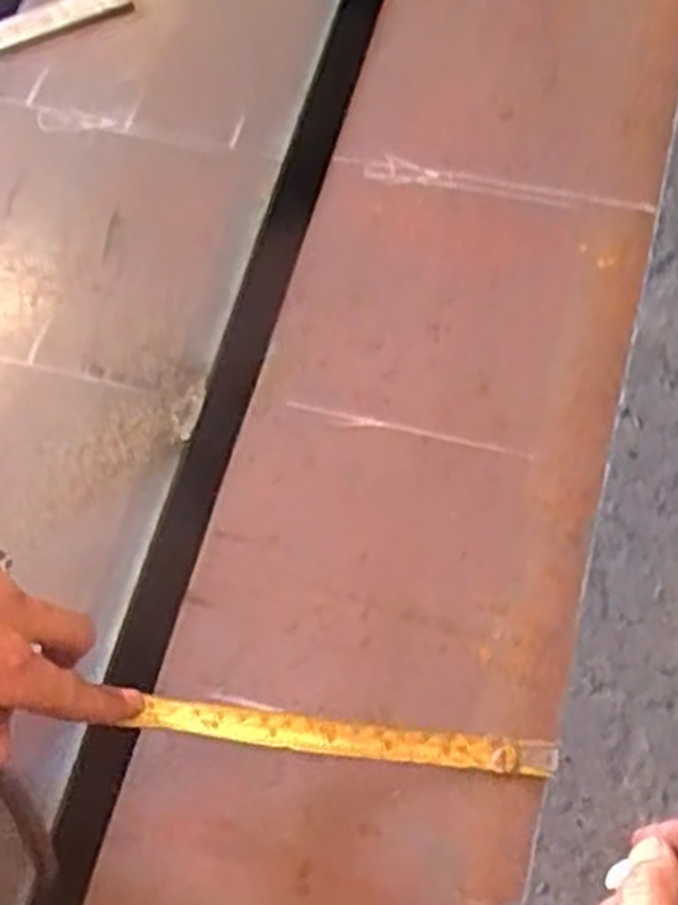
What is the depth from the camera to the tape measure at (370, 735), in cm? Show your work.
Edges: (140, 712), (557, 765)
Actual size parallel to the image plane: about 18.5 cm
Size in pixels = sqrt((557 - 140)^2 + (765 - 712)^2) = 420 px
Focal length: about 990 px
Distance = focal length * actual size / size in pixels = 990 * 18.5 / 420 = 43.6 cm
